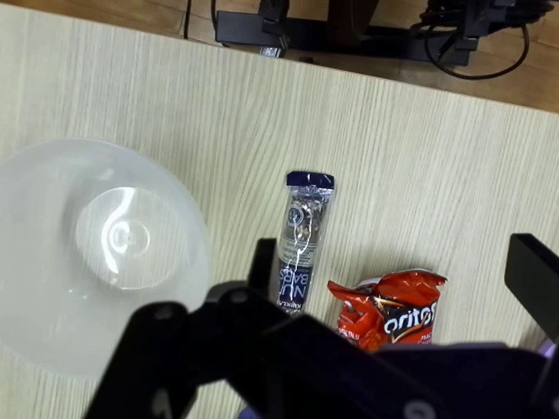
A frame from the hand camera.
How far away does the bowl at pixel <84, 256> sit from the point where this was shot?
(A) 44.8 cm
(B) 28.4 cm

(A) 44.8 cm

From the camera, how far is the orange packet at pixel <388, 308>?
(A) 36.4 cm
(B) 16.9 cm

(A) 36.4 cm

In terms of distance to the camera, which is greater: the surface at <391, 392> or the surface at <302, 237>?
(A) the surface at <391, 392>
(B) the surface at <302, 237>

(B) the surface at <302, 237>

